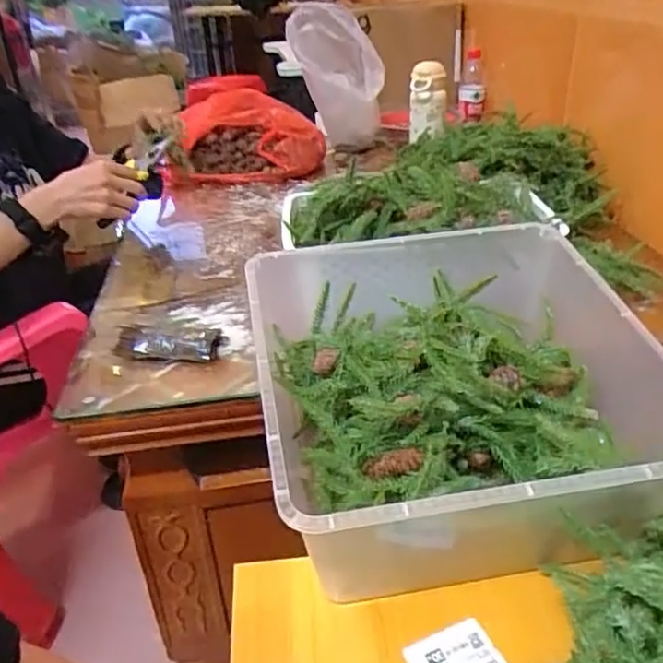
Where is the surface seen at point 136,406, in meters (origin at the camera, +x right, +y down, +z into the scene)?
(-0.200, 0.077, 0.648)

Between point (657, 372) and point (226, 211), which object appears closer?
point (657, 372)

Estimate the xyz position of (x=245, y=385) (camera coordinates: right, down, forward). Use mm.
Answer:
(-88, 56, 651)

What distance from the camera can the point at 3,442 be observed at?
994 millimetres

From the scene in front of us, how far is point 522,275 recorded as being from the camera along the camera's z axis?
0.697 metres

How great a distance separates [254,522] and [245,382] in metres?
0.210

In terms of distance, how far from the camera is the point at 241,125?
4.762 ft

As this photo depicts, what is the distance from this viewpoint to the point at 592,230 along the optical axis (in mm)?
969

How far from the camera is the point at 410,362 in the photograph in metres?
0.516

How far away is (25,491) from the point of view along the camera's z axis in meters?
1.357

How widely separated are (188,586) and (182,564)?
0.130 ft

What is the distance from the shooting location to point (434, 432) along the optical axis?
475 millimetres

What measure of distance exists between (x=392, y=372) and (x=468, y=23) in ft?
5.375

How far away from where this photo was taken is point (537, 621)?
46.8 centimetres

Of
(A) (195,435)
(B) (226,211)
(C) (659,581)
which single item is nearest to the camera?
(C) (659,581)

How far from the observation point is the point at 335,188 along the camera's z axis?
0.738 m

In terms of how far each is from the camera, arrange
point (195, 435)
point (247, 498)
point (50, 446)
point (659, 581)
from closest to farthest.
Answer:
point (659, 581), point (195, 435), point (247, 498), point (50, 446)

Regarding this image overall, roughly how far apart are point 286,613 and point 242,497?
0.314m

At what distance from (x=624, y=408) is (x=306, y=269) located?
453 millimetres

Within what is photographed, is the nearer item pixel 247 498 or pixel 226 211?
pixel 247 498

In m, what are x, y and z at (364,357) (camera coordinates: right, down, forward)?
(0.028, 0.022, 0.527)

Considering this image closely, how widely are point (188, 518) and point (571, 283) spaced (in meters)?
0.520

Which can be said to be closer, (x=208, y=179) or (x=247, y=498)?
(x=247, y=498)
